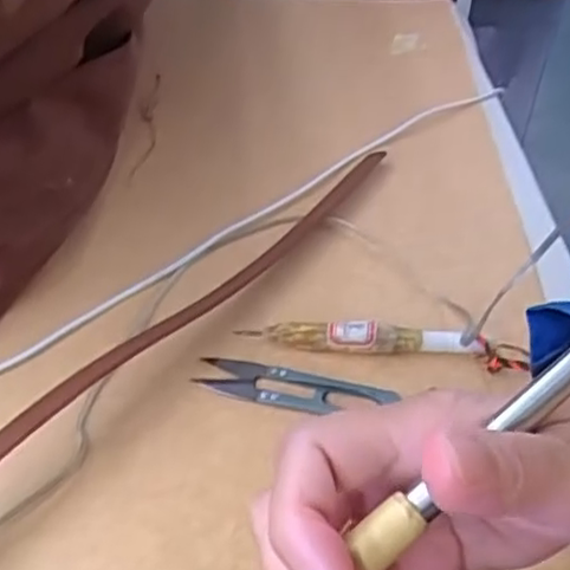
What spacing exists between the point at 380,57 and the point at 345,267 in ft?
0.97

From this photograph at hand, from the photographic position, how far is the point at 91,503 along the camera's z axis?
13.48 inches

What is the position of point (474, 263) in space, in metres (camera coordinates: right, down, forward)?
(0.114, -0.013, 0.466)

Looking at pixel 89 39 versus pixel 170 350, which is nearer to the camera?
pixel 170 350

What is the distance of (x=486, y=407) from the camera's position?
19.9 centimetres

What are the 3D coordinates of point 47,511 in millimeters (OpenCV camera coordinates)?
(-104, 99, 338)

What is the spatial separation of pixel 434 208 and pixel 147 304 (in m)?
0.19

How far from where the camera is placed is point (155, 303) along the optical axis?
1.420ft

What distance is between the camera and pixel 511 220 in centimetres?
50.5

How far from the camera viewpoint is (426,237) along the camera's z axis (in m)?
0.47

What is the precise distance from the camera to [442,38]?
25.64 inches

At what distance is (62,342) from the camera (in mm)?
405

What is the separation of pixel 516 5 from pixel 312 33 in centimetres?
25.8

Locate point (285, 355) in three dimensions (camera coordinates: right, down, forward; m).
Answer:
(0.000, 0.037, 0.405)

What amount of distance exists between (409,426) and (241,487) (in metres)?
0.17

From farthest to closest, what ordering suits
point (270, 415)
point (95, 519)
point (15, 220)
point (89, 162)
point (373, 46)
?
point (373, 46) → point (89, 162) → point (15, 220) → point (270, 415) → point (95, 519)

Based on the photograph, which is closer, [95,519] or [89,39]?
[95,519]

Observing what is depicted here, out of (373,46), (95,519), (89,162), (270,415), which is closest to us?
(95,519)

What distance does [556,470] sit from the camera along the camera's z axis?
18.3cm

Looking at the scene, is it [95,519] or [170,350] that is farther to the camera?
[170,350]

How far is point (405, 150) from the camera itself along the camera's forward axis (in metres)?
0.53

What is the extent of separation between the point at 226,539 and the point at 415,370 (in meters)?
0.13

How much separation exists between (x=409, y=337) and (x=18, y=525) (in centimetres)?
20.6
